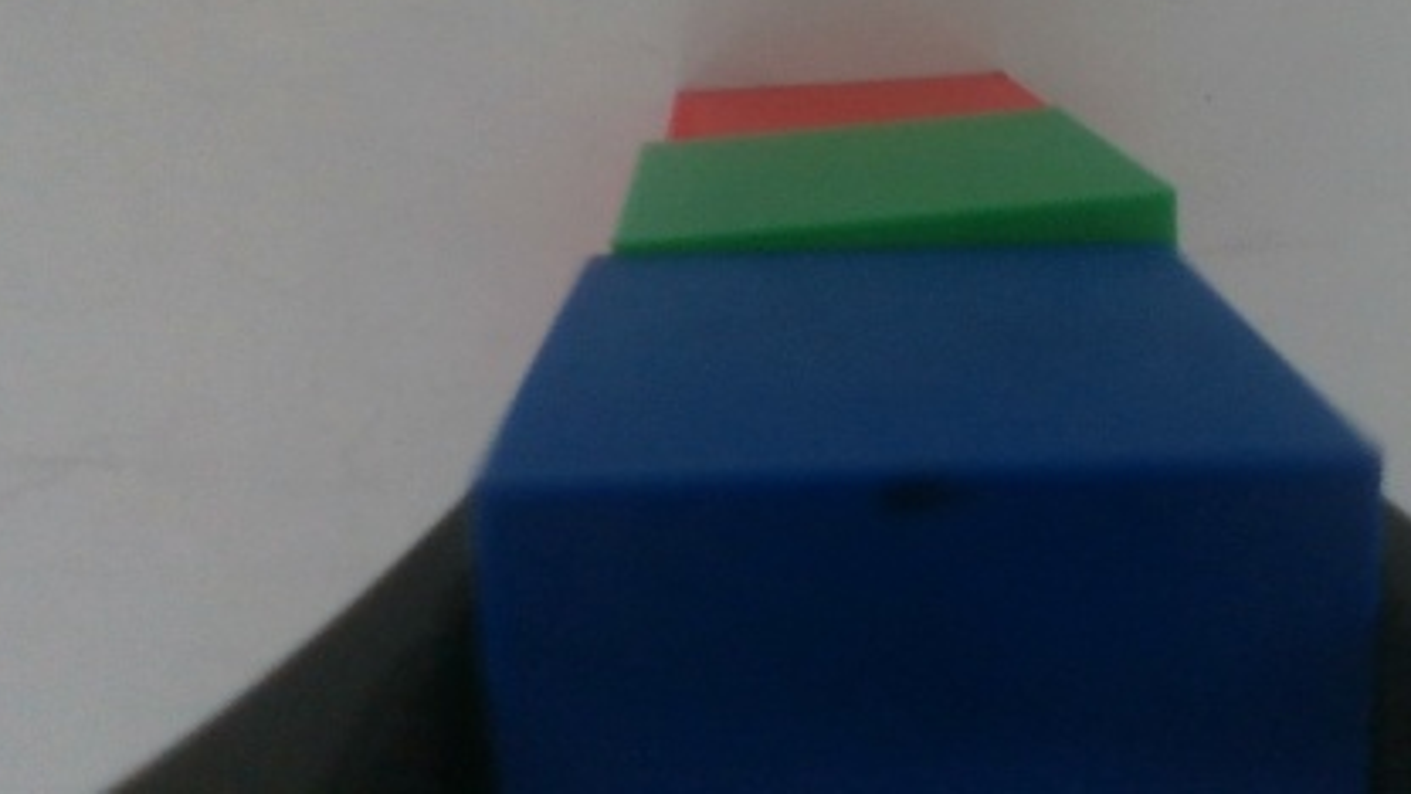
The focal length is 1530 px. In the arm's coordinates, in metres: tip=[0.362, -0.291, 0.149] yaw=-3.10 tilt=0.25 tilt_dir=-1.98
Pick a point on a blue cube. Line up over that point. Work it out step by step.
Blue cube: at (931, 503)
Spot straight below the gripper: (933, 560)
Gap right in the image: about -0.003 m
Gap up in the image: about 0.011 m
Image right, in the arm's axes = (cos(yaw), sin(yaw)) = (cos(-3.10), sin(-3.10)) = (-0.999, -0.042)
Image up, in the arm's axes = (-sin(yaw), cos(yaw)) = (0.042, -0.999)
Move = gap right * image right + gap up * image up = -0.003 * (-0.999, -0.042) + 0.011 * (0.042, -0.999) = (0.003, -0.011) m
New position = tip + move = (0.362, -0.291) + (0.003, -0.011) = (0.365, -0.302) m
Distance to move = sqrt(0.003^2 + (-0.011)^2) = 0.011 m
Lined up to begin with (within 0.02 m)? 0.011 < 0.02, so yes
